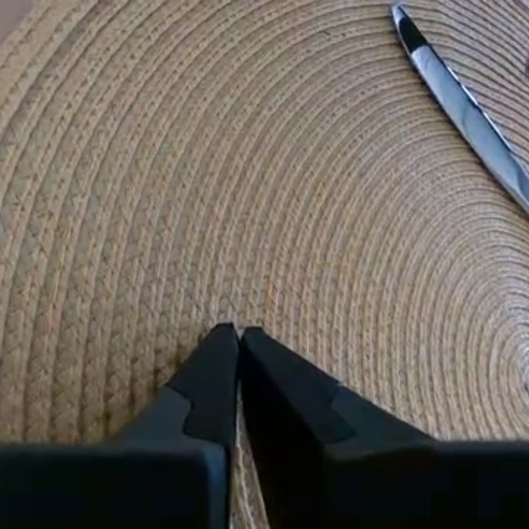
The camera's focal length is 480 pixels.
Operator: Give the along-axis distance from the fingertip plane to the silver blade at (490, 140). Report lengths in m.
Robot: 0.08
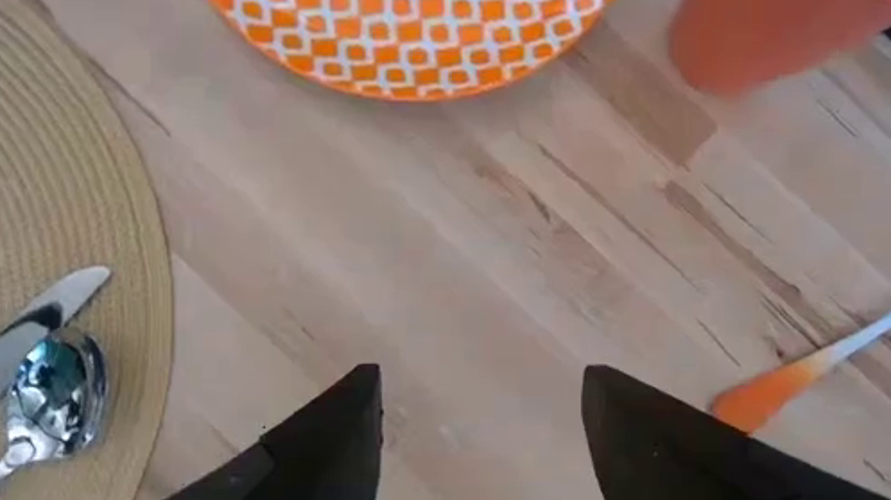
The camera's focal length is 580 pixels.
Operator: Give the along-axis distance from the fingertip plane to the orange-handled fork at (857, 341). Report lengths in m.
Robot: 0.15
